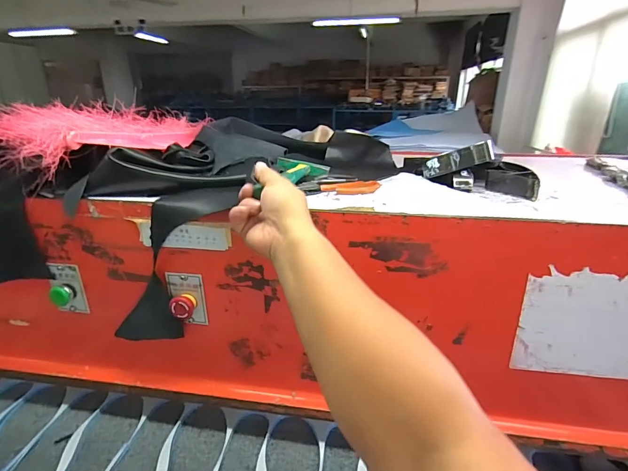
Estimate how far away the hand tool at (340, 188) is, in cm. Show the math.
Edges: (300, 187), (379, 187)
True span across the view ≈ 12.9 cm
Span in the image = 379 − 300 = 79 px
Focal length ≈ 360 px
Depth = focal length × true span ÷ span in the image = 360 × 12.9 ÷ 79 = 58.8 cm
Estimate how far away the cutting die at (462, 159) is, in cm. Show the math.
Edges: (422, 170), (493, 149)
True span across the view ≈ 12.2 cm
Span in the image = √((493 − 422)² + (170 − 149)²) = 74 px
Depth = focal length × true span ÷ span in the image = 360 × 12.2 ÷ 74 = 59.4 cm
